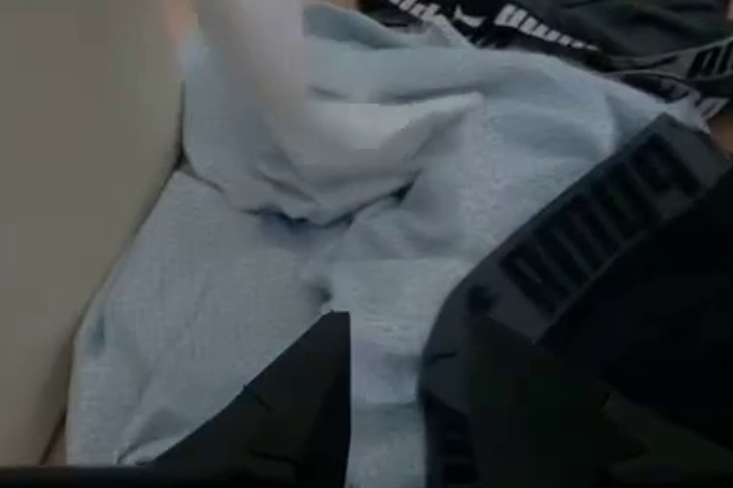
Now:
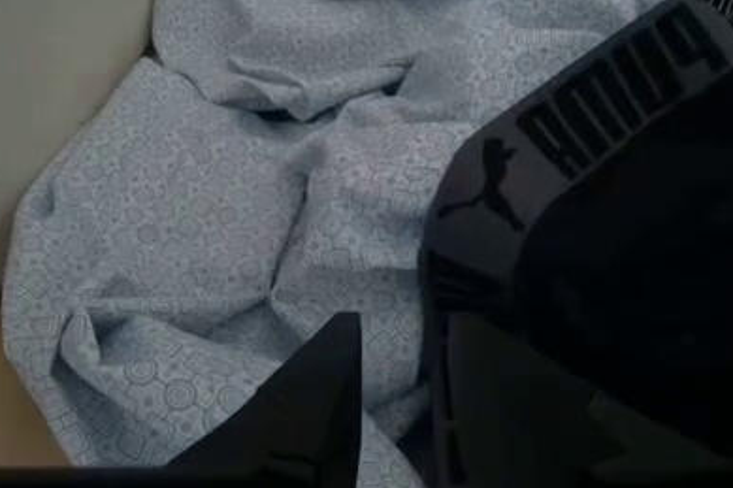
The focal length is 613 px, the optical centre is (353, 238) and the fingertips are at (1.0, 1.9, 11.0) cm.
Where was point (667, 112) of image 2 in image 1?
[646, 238]
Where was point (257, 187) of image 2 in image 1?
[279, 299]
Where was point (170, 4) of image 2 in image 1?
[198, 115]
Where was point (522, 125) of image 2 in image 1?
[506, 266]
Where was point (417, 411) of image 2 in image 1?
out of view
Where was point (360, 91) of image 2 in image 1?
[371, 199]
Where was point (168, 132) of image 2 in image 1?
[200, 248]
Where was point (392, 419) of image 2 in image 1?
out of view
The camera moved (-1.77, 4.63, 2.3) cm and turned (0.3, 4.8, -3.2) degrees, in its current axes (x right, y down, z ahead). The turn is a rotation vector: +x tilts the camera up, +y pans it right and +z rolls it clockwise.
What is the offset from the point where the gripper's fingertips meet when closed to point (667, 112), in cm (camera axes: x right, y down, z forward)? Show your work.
In image 1: (646, 238)
Lens distortion: small
Corrected for the turn = (646, 238) rotated by (-0.3, -4.8, 3.2) degrees = (585, 256)
Shift in y = 256 − 112 = 144 px
Pixels from centre = 256 − 238 = 18 px
Depth = (focal length × move down − pixels from centre × move ahead) / shift = (613 × 4.63 − 18 × 2.3) / 144 = (2838.19 − 41.4) / 144 = 2796.79 / 144 = 19.4 cm
Right of the camera ≈ 10.1 cm
Down from the camera ≈ -4.0 cm
Offset = (right, down, depth) − fingertips = (10.1, -4.0, 19.4) − (1.0, 1.9, 11.0) = (9.1, -5.9, 8.4) cm
Between the fingers? no
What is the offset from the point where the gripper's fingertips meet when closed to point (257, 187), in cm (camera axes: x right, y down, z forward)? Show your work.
In image 1: (279, 299)
Lens distortion: small
Corrected for the turn = (279, 299) rotated by (-0.3, -4.8, 3.2) degrees = (223, 297)
Shift in y = 297 − 187 = 110 px
Pixels from centre = 297 − 238 = 59 px
Depth = (focal length × move down − pixels from centre × move ahead) / shift = (613 × 4.63 − 59 × 2.3) / 110 = (2838.19 − 135.7) / 110 = 2702.49 / 110 = 24.6 cm
Right of the camera = (x − centre x) × depth / focal length = (257 − 353) × 24.6 / 613 = -3.9 cm
Down from the camera = (y − centre y) × depth / focal length = (187 − 238) × 24.6 / 613 = -2.0 cm
Offset = (right, down, depth) − fingertips = (-3.9, -2.0, 24.6) − (1.0, 1.9, 11.0) = (-4.9, -3.9, 13.6) cm
Between the fingers? no
